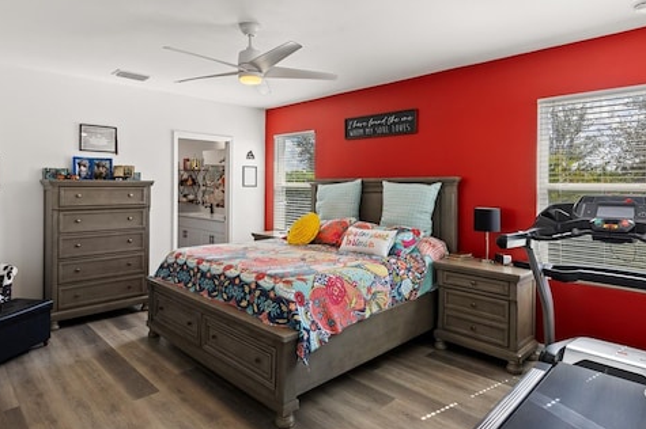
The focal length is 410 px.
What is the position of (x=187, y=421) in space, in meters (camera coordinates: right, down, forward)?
(-0.83, 1.26, 2.59)

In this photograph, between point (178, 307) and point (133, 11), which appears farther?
point (178, 307)

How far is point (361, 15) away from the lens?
9.26 ft

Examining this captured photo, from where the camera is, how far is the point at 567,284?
346 centimetres

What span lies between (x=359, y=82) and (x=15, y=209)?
12.9 ft

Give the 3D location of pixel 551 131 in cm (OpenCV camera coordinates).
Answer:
(196, -72, 349)

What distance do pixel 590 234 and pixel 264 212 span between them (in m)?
4.76

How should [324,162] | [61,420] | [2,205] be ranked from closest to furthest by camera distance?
[61,420] → [2,205] → [324,162]

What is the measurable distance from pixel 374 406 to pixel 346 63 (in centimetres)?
298

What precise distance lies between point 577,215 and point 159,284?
3.28m

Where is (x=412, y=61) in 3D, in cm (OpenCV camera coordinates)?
(87, -149, 390)

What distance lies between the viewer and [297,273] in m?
2.95

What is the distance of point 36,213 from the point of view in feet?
14.3

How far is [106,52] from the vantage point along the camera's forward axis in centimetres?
362

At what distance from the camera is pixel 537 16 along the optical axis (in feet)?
9.22

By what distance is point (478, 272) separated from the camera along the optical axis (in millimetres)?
3412

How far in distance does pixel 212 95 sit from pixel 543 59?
3867mm

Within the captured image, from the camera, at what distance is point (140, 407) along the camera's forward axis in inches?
107

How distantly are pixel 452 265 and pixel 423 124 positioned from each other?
5.36 ft

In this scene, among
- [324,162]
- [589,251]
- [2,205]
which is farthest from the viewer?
[324,162]

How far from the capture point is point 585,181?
10.9ft

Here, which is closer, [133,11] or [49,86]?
[133,11]

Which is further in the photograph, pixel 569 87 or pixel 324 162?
pixel 324 162
